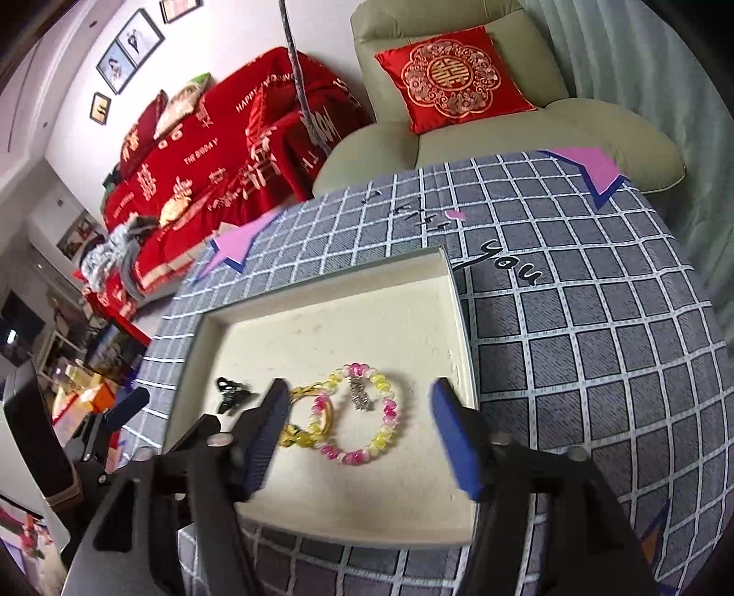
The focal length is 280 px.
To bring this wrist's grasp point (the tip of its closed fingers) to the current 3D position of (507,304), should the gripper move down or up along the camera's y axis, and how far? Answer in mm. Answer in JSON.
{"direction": "up", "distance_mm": 43}

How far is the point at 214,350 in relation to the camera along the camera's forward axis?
0.31 meters

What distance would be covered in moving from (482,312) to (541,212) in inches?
5.70

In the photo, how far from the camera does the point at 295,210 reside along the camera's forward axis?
0.44 m

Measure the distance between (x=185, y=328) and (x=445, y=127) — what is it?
2.735 feet

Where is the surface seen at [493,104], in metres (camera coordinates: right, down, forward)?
(0.393, -0.613, 0.589)

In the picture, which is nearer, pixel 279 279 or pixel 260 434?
pixel 260 434

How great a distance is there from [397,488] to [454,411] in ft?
0.34

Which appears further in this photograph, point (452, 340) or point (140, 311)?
point (140, 311)

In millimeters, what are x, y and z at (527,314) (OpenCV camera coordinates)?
(129, 1, 189)

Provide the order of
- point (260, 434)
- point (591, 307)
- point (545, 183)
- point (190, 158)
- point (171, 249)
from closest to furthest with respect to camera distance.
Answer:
point (260, 434) → point (591, 307) → point (545, 183) → point (171, 249) → point (190, 158)

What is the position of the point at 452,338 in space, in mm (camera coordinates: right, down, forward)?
(70, 19, 205)

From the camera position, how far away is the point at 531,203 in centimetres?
24.8

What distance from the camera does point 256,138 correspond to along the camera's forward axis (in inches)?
33.41

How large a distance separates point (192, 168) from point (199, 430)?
181.0cm

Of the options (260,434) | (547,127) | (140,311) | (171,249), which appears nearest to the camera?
(260,434)

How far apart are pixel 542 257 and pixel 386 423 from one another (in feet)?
0.63

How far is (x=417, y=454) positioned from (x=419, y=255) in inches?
6.00

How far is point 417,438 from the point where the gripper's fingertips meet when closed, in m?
0.07

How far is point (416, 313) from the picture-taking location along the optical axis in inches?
9.09

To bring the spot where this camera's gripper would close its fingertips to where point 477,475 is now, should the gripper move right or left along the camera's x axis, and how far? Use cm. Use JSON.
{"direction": "right", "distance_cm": 3.1}

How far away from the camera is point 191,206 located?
4.256 ft

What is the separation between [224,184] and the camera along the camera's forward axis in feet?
3.56

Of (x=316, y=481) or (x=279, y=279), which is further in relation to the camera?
(x=279, y=279)

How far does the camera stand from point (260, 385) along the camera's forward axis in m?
0.25

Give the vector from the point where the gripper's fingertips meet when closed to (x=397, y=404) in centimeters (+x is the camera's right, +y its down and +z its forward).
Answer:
(2.6, 2.8, 6.4)

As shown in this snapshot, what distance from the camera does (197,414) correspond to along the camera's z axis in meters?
0.26
